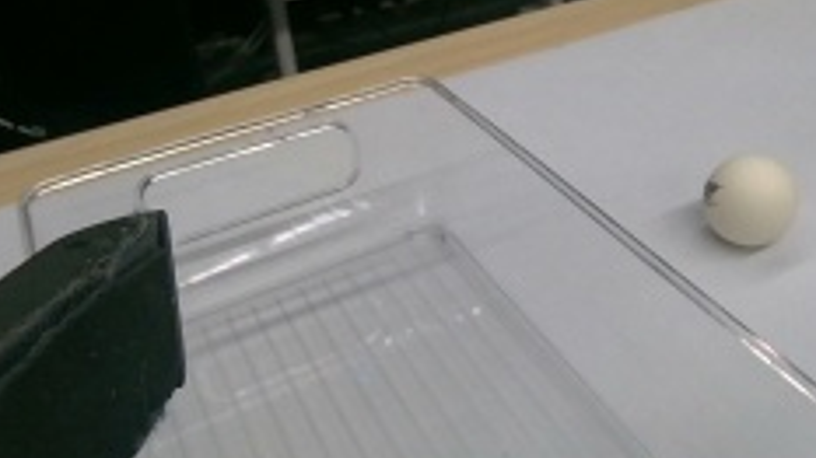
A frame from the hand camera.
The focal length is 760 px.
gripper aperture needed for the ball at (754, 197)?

4cm

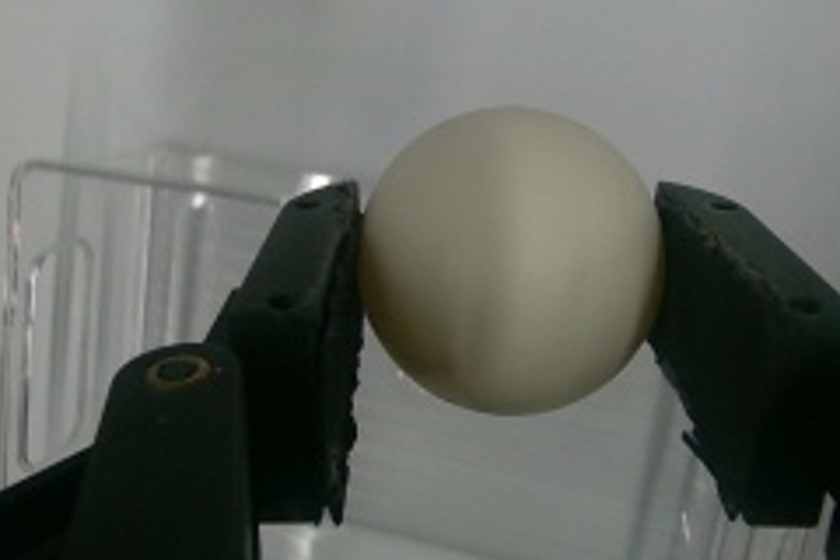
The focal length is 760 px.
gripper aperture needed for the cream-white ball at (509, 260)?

3cm

